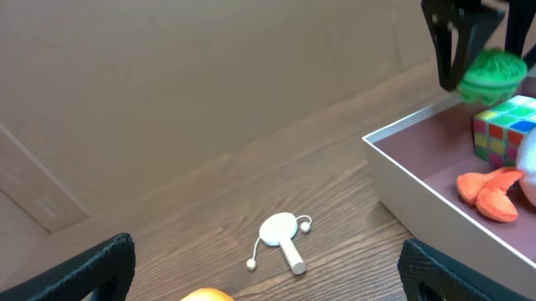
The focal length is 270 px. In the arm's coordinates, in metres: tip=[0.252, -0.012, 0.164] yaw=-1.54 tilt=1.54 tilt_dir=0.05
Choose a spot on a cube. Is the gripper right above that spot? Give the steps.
Cube: at (503, 124)
Spot straight below the gripper: below the image
Gap right in the image ≈ 0.209 m
Gap up in the image ≈ 0.187 m
Image right, in the arm's axes = (cos(yaw), sin(yaw)) = (cos(-1.54), sin(-1.54)) = (0.031, -1.000)
Image up, in the arm's axes = (-sin(yaw), cos(yaw)) = (1.000, 0.031)
Move = gap right · image right + gap up · image up = 0.209 · (0.031, -1.000) + 0.187 · (1.000, 0.031) = (0.193, -0.203) m
Target = tip + move = (0.252, -0.012) + (0.193, -0.203) = (0.445, -0.215) m
Distance to move = √(0.193² + (-0.203)²) = 0.280 m
Lined up (within 0.02 m)? 0.280 ≥ 0.02, so no
